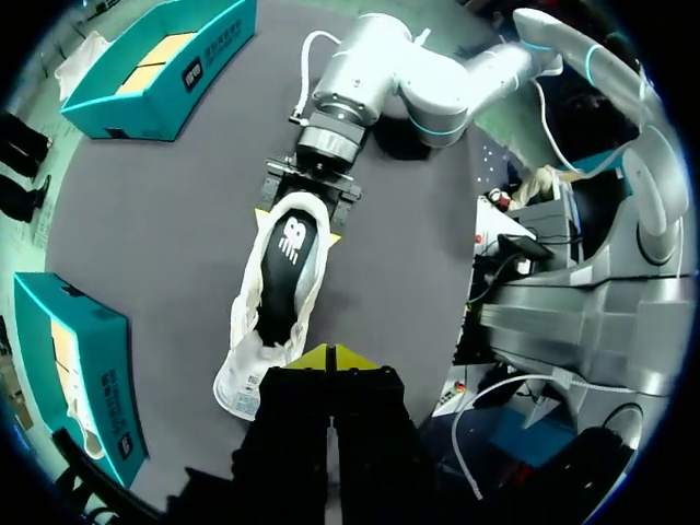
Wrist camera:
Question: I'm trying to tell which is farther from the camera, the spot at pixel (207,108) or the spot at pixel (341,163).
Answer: The spot at pixel (207,108), by depth.

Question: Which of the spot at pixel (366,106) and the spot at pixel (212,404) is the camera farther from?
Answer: That's the spot at pixel (212,404).

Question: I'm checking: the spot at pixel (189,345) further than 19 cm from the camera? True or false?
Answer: true

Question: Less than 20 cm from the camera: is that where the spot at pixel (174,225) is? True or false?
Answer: false

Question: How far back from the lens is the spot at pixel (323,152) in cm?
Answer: Its depth is about 21.4 cm.

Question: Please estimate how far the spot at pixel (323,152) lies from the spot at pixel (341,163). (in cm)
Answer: Around 2.5 cm.

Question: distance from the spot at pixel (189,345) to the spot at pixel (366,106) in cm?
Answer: 42.5 cm or so.

